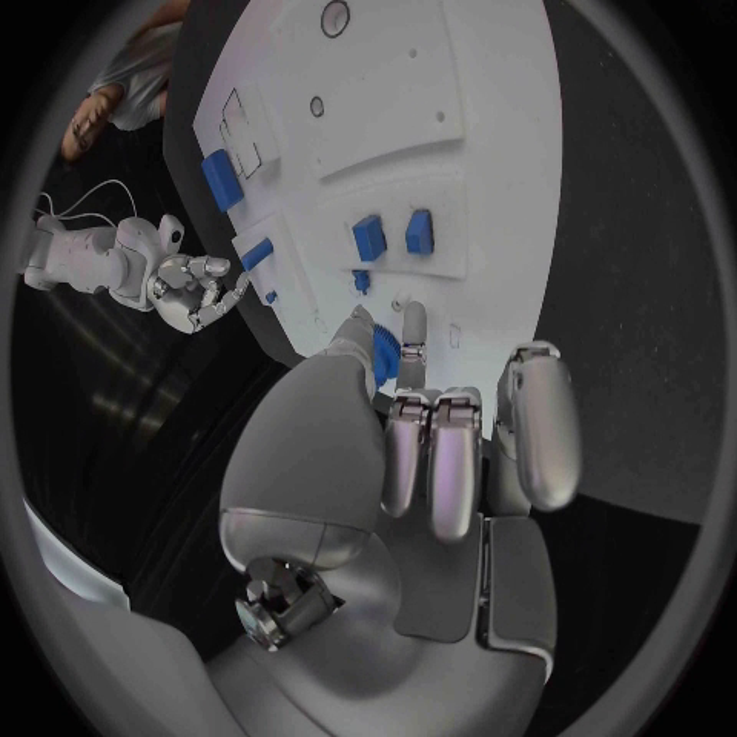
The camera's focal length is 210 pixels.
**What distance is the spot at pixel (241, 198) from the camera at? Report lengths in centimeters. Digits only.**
19.3

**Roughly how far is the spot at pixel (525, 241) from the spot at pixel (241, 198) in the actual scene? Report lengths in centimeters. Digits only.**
28.8

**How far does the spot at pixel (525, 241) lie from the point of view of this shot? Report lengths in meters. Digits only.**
0.092

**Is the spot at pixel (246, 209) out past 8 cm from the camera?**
yes

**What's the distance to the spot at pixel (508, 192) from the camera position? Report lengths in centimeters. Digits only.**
8.2

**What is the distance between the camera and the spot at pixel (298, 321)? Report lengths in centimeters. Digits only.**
30.0

